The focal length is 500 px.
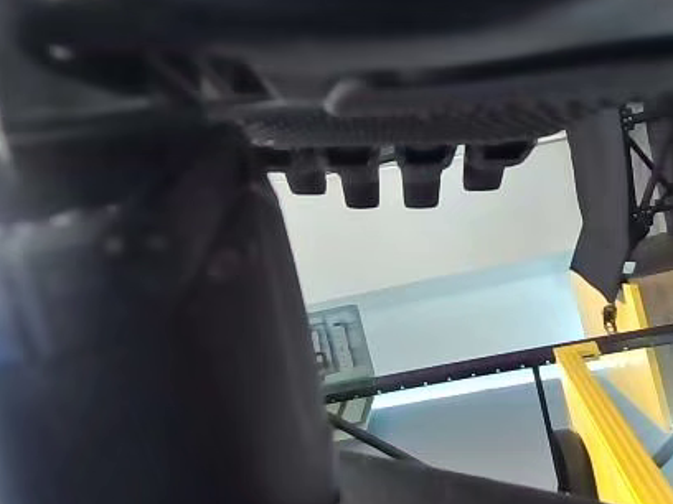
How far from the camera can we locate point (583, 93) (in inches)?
2.41

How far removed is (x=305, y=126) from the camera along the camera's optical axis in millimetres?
72

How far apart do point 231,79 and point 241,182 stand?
0.48 inches

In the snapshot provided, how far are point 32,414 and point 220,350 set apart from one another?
1.9 centimetres

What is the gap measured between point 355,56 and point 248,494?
0.05m

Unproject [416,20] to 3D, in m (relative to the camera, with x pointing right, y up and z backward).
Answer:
(0.008, 0.024, -0.052)

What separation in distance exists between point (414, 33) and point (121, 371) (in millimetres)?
46

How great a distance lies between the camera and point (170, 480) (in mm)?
55

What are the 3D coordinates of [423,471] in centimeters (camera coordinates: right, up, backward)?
(1.6, -4.2, -9.4)

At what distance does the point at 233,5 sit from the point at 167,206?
0.02 meters

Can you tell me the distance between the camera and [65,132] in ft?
0.18

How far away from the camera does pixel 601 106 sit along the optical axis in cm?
6.6

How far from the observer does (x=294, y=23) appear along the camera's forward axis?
0.05 metres

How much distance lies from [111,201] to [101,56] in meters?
0.02

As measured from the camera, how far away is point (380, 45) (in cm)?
5.5

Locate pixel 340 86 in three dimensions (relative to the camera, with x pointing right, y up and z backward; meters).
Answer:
(0.000, 0.019, -0.060)

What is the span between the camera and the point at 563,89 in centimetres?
6.1

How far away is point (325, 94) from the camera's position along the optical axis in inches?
2.41
